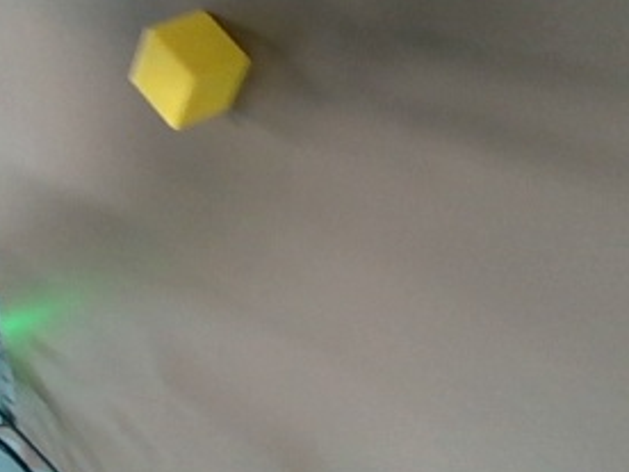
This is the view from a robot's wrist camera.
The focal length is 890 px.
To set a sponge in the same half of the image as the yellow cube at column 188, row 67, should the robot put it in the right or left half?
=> left
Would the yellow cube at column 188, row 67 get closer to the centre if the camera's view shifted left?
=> yes
